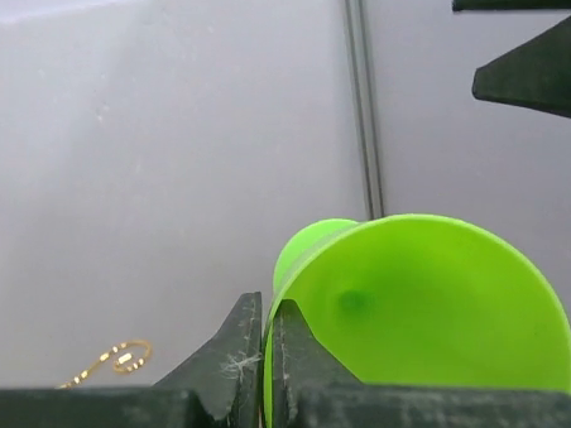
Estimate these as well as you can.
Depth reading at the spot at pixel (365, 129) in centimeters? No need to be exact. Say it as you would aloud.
Ninety centimetres.

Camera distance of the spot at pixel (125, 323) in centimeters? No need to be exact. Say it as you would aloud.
Sixty-eight centimetres.

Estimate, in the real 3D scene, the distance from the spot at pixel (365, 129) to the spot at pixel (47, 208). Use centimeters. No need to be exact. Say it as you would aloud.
Fifty-five centimetres.

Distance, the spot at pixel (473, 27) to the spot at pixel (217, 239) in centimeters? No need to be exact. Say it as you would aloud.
Forty-seven centimetres.

